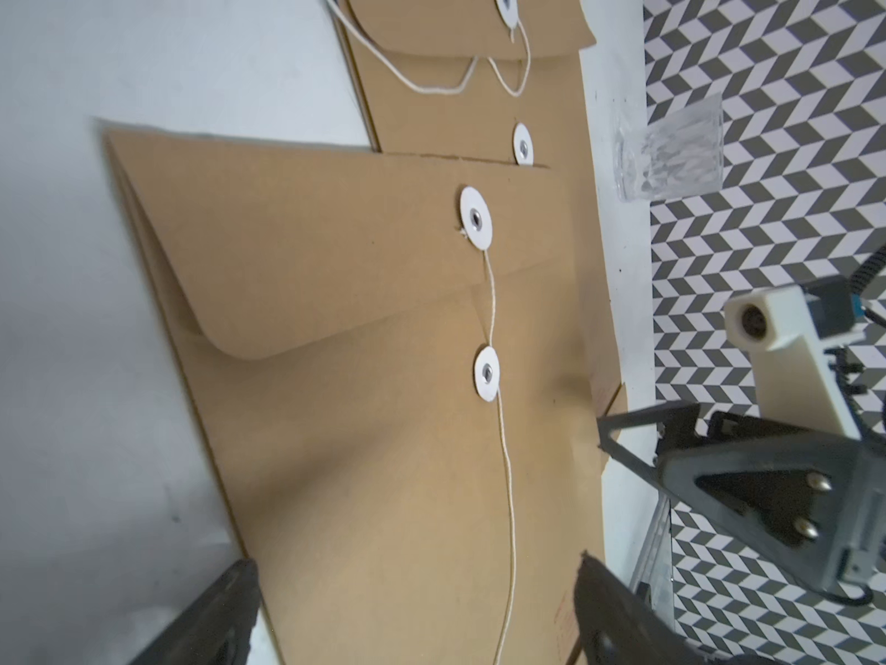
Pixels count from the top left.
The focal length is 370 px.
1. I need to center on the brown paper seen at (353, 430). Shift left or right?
left
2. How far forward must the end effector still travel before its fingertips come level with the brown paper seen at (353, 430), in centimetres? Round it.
4
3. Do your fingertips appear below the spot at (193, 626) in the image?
no
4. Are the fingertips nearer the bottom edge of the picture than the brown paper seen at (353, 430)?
yes
